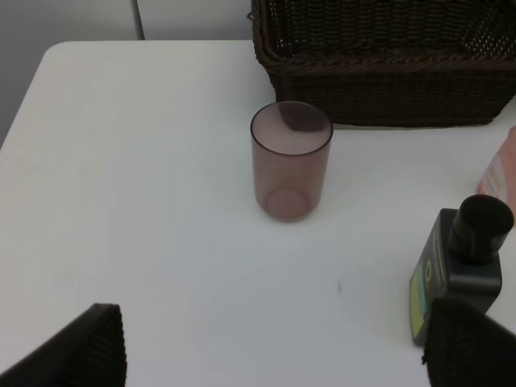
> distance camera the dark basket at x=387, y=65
45.8cm
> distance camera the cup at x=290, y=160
39.3cm
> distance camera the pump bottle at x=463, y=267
31.0cm
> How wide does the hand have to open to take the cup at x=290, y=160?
6.3cm
